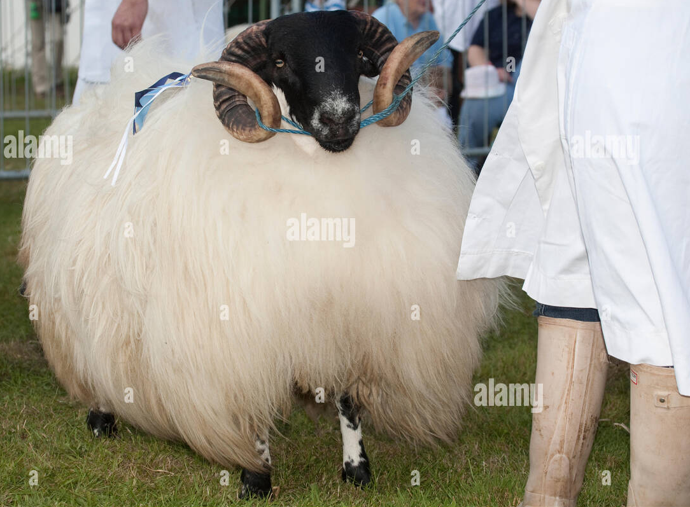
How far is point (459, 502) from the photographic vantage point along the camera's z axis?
2.98 metres

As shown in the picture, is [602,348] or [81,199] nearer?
[602,348]

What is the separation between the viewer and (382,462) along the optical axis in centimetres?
340

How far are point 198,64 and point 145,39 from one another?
0.75 m

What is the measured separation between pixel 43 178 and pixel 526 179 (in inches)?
85.6

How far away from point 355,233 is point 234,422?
736 mm

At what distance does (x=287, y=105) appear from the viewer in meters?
2.88

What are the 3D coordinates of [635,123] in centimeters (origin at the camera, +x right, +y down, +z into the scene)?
(67, -30, 214)

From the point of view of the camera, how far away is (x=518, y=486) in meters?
3.09

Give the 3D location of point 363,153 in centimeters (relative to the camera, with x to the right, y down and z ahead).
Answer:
(6, -31, 288)

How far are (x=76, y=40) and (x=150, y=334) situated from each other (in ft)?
40.5

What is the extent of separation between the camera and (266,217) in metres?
2.79

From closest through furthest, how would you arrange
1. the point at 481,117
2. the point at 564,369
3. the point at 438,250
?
1. the point at 564,369
2. the point at 438,250
3. the point at 481,117

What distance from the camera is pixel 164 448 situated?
11.3ft

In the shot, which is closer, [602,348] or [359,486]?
[602,348]

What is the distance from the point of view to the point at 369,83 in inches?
121

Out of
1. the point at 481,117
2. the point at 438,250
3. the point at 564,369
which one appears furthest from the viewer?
the point at 481,117

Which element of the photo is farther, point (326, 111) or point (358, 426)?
point (358, 426)

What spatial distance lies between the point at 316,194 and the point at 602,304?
949 mm

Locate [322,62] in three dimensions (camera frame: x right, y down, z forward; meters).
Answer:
(-0.07, -0.57, 2.72)

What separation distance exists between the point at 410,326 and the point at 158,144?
1023 mm

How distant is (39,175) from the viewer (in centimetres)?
389

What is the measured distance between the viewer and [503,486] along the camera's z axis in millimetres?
3080
